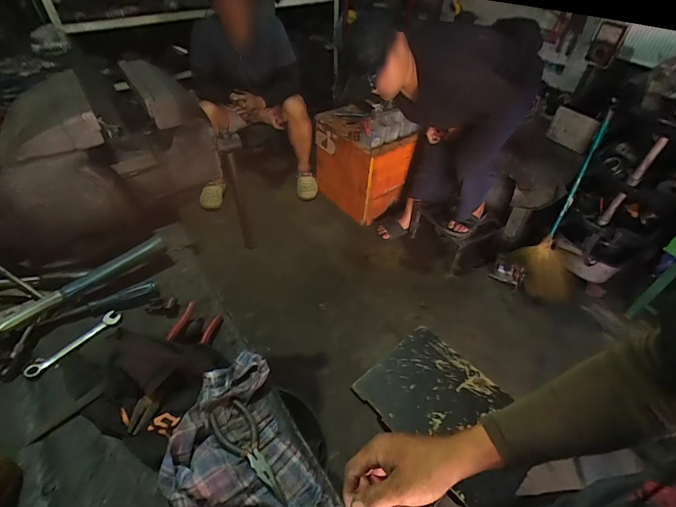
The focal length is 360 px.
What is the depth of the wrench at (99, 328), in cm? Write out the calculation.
Opposite edges: (23, 376), (121, 313)
Physical size parallel to the image plane ≈ 18.5 cm
Size in pixels = √((121 - 23)² + (376 - 313)²) = 117 px
Depth = focal length × physical size / size in pixels = 360 × 18.5 / 117 = 56.9 cm
